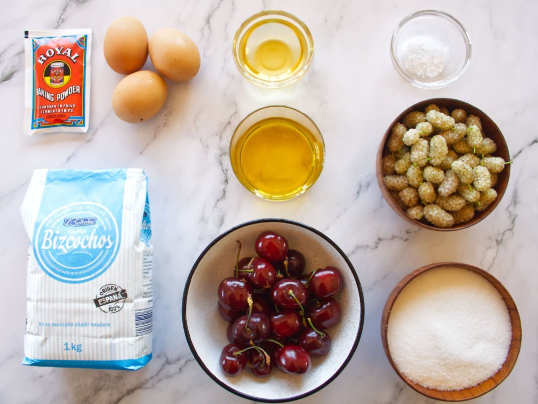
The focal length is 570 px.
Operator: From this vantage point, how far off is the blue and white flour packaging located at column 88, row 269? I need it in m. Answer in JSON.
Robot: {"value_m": 0.509}
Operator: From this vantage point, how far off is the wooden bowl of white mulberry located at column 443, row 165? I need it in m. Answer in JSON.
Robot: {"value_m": 0.531}
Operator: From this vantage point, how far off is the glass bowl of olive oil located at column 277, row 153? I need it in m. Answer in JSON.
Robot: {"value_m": 0.559}
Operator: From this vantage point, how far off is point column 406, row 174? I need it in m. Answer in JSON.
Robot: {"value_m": 0.534}
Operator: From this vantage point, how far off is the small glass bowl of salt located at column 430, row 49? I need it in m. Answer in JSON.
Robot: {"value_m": 0.578}
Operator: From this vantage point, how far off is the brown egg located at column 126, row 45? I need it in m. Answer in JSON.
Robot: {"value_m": 0.541}
